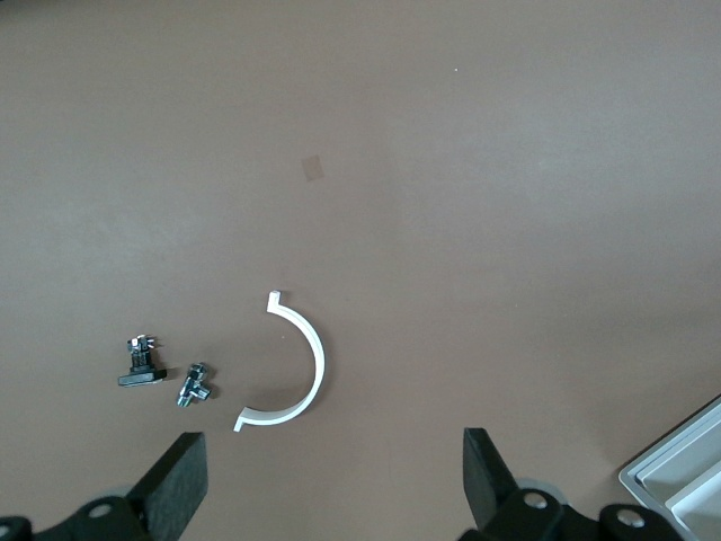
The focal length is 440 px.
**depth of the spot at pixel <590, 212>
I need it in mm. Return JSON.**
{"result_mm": 537}

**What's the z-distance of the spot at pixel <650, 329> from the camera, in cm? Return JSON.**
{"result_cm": 54}

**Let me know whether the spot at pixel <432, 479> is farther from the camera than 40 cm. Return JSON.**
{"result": true}

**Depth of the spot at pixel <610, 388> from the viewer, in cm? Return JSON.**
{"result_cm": 55}

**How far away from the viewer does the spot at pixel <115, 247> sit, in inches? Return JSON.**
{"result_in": 23}

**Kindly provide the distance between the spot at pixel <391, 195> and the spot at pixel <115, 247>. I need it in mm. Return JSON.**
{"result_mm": 374}

